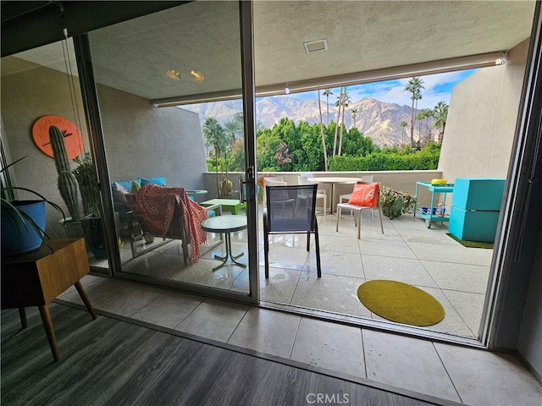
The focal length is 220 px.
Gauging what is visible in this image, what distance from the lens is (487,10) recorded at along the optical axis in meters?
2.10

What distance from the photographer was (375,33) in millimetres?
2414

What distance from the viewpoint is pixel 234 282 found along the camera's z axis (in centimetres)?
193

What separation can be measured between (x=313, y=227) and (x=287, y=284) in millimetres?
634

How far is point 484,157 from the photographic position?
353cm

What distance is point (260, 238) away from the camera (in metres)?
3.35

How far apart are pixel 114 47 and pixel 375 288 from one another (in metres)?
3.17

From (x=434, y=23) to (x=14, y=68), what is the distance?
4.30 metres

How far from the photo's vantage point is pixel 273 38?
2.50m

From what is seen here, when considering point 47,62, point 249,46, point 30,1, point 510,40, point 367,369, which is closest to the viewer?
point 367,369

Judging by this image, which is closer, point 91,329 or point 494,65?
point 91,329

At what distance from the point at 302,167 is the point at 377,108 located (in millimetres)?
9042

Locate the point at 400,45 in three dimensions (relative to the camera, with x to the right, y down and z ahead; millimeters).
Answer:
(1607, -1953, 2670)

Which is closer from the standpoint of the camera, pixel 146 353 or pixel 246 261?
pixel 146 353

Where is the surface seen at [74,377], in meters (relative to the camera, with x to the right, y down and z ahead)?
(-1.12, 1.00, 1.23)

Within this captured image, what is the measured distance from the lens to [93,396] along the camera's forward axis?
3.71 ft

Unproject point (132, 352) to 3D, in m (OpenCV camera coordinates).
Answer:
(-0.89, 0.96, 1.39)

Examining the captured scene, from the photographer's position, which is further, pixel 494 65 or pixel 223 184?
pixel 494 65

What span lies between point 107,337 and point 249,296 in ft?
3.35

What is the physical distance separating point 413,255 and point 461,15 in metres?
2.58

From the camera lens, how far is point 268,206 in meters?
2.18

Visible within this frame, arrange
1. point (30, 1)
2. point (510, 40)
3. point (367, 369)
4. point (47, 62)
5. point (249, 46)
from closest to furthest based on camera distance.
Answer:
point (367, 369) < point (249, 46) < point (30, 1) < point (47, 62) < point (510, 40)

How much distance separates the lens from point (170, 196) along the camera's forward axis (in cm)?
202
